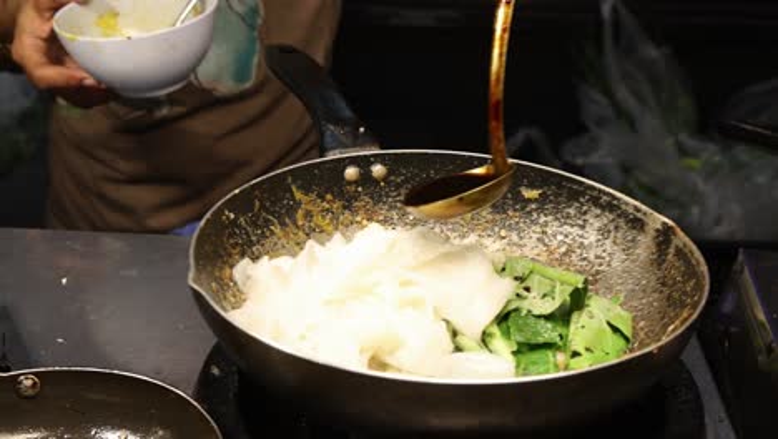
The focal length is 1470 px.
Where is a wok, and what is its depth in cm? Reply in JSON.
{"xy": [507, 226], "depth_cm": 104.2}
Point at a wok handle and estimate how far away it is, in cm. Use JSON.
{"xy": [320, 100], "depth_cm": 107.8}
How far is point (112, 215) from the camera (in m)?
1.40
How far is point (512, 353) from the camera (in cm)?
92.9
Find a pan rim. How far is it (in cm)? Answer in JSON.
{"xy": [441, 379], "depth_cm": 80.4}
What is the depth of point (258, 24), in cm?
132.4
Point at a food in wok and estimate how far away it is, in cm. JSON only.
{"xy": [429, 306], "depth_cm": 91.9}
